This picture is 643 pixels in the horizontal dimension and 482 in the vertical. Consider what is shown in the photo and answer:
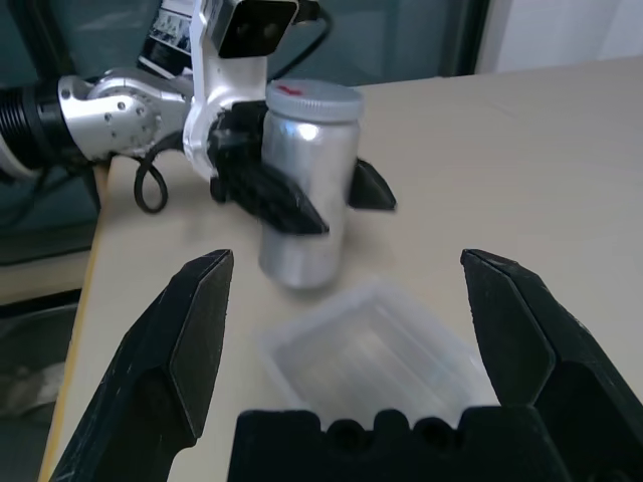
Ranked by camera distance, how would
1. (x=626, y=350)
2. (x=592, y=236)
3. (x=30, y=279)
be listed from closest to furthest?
(x=626, y=350) < (x=592, y=236) < (x=30, y=279)

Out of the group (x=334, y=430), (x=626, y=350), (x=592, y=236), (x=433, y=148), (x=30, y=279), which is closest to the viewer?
(x=334, y=430)

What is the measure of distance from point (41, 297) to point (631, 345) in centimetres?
154.6

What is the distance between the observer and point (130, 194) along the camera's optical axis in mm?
464

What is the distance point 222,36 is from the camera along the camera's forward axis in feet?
0.75

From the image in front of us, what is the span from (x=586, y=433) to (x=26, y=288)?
160.1 cm

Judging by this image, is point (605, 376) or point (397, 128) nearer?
point (605, 376)

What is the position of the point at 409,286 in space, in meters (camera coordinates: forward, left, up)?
(0.332, -0.081, -0.037)

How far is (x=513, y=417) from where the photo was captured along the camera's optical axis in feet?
0.20

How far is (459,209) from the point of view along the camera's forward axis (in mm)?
428

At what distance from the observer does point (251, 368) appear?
0.893 feet

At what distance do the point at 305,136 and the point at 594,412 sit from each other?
0.602 feet

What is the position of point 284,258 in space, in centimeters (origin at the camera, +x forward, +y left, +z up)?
(26.6, 1.9, -1.1)

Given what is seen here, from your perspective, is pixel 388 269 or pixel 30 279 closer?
pixel 388 269

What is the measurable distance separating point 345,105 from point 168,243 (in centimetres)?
24.7

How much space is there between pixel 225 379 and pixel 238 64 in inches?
8.19

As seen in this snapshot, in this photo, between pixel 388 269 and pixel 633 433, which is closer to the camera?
pixel 633 433

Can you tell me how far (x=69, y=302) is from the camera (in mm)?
1328

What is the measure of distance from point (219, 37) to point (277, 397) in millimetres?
224

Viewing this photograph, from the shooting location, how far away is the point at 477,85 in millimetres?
803

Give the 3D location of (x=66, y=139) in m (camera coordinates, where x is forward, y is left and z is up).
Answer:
(0.278, 0.175, 0.073)

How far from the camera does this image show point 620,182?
1.542ft

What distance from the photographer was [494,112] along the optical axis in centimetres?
67.2
